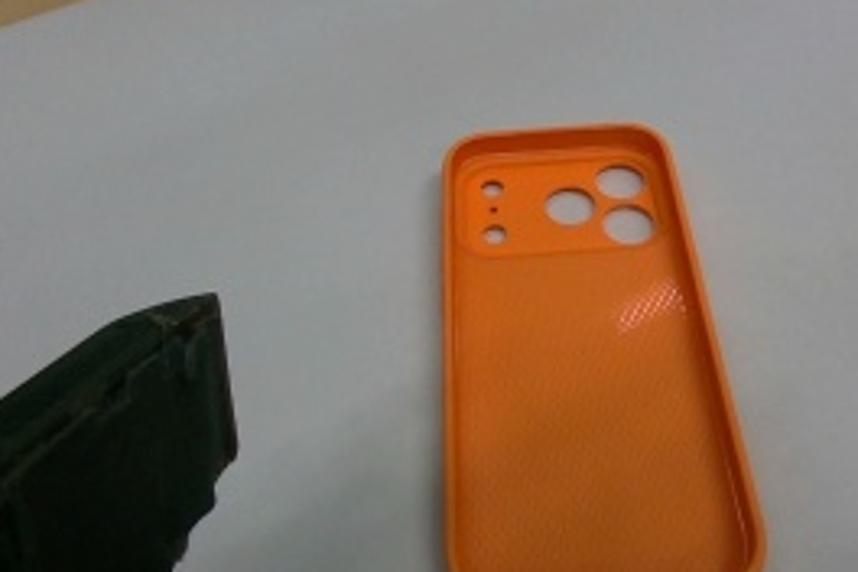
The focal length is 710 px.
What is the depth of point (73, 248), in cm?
23.7
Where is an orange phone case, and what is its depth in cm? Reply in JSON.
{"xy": [602, 502], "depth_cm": 17.8}
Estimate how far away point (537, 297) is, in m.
0.213
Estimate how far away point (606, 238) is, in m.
0.226
